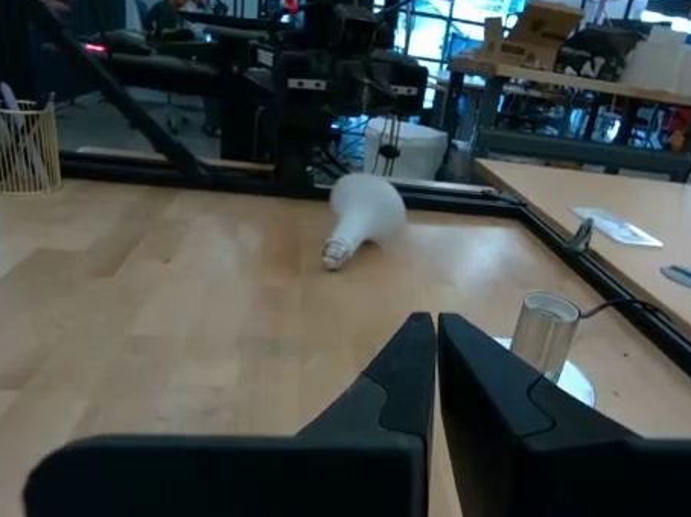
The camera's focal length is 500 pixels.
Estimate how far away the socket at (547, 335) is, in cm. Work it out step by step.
Actual size ≈ 3.7 cm
Edge pixels: (516, 325), (569, 343)
Size in the image = sqrt((569 - 516)^2 + (343 - 325)^2) = 56 px
Depth = focal length * actual size / size in the image = 500 * 3.7 / 56 = 33.0 cm
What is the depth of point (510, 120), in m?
3.062
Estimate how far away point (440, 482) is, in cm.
26.8
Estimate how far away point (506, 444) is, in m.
0.061
